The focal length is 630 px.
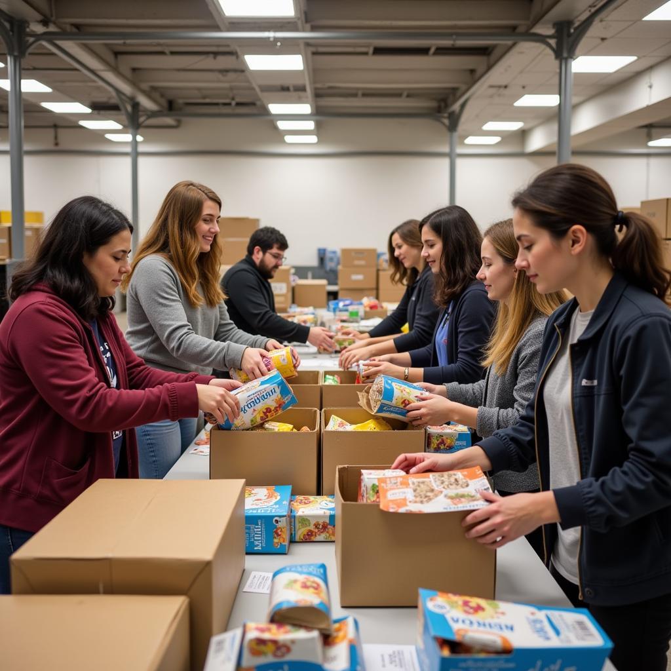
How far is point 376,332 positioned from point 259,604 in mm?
3089

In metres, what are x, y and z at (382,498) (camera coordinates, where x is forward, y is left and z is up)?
(1.20, -0.09, -0.31)

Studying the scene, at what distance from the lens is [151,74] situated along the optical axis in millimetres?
8000

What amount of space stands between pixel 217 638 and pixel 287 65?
6075 mm

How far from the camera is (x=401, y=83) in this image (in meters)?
8.35

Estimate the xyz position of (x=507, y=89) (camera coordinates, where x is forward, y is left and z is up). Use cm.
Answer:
(767, -210, 300)

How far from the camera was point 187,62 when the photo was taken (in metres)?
7.30

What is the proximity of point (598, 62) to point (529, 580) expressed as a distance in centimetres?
679

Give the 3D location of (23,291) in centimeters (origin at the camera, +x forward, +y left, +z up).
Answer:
(154, 76, 11)

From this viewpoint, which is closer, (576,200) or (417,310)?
(576,200)

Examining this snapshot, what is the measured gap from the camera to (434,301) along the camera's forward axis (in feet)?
9.66

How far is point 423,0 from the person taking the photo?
5.49m

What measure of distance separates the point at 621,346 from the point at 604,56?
255 inches

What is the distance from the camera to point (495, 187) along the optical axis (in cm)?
1086

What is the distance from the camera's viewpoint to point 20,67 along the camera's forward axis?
523 cm

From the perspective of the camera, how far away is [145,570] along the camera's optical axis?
3.35 feet

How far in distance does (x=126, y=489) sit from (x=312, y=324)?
4.16 m

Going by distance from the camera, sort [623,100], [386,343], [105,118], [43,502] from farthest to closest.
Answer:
[105,118] > [623,100] > [386,343] > [43,502]

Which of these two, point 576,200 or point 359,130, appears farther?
point 359,130

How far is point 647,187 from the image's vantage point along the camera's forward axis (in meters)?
10.7

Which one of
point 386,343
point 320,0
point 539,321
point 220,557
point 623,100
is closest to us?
point 220,557

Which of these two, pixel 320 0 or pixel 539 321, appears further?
pixel 320 0

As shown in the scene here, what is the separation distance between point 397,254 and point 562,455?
2.71 meters
